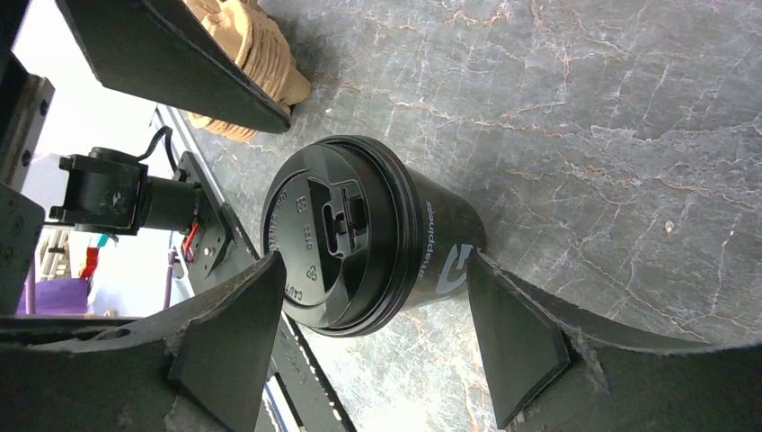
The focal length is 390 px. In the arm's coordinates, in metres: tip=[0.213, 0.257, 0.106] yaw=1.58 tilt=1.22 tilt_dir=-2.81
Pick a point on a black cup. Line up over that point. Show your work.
Black cup: pixel (374, 233)
Spot straight below the gripper: (374, 260)
Gap right in the picture ≈ 0.007 m
Gap up in the picture ≈ 0.009 m
Picture right, in the arm's axes = (cos(yaw), sin(yaw)) = (cos(1.58), sin(1.58)) = (-0.009, 1.000)
Picture up, in the arm's axes = (-sin(yaw), cos(yaw)) = (-1.000, -0.009)
Move = gap right · picture right + gap up · picture up = 0.007 · (-0.009, 1.000) + 0.009 · (-1.000, -0.009) = (-0.009, 0.007) m
Goal = tip + move = (0.213, 0.257) + (-0.009, 0.007) = (0.204, 0.264) m
Length of the move = √((-0.009)² + 0.007²) = 0.011 m
Lined up to begin with (within 0.02 m)? 0.011 < 0.02, so yes
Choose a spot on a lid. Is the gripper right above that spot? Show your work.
Lid: pixel (329, 220)
Spot straight below the gripper: (374, 260)
Gap right in the picture ≈ -0.020 m
Gap up in the picture ≈ 0.018 m
Picture right, in the arm's axes = (cos(yaw), sin(yaw)) = (cos(1.58), sin(1.58)) = (-0.009, 1.000)
Picture up, in the arm's axes = (-sin(yaw), cos(yaw)) = (-1.000, -0.009)
Move = gap right · picture right + gap up · picture up = -0.020 · (-0.009, 1.000) + 0.018 · (-1.000, -0.009) = (-0.018, -0.020) m
Goal = tip + move = (0.213, 0.257) + (-0.018, -0.020) = (0.195, 0.237) m
Length of the move = √((-0.018)² + (-0.020)²) = 0.027 m
Lined up (within 0.02 m)? 0.027 ≥ 0.02, so no
